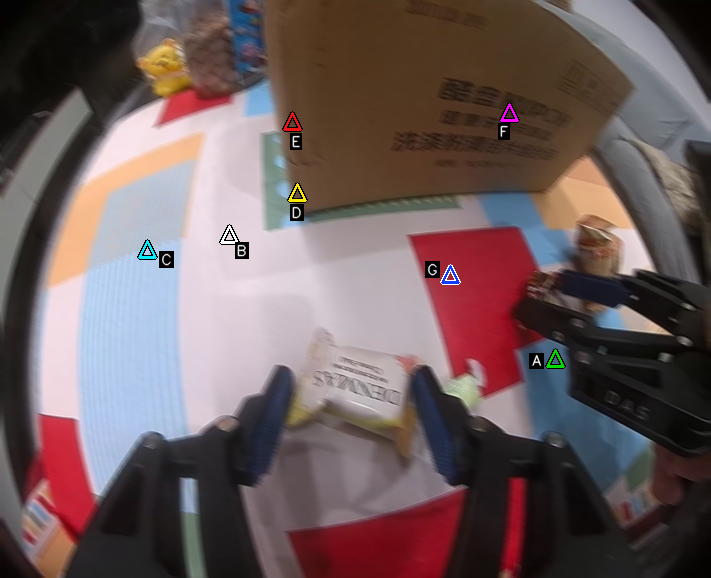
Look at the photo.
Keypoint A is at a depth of 145 millimetres.
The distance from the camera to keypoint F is 102 millimetres.
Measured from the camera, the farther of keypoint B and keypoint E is keypoint B.
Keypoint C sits 149 millimetres from the camera.
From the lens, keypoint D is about 138 millimetres away.
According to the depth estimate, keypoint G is 158 millimetres from the camera.
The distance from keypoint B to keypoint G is 139 millimetres.
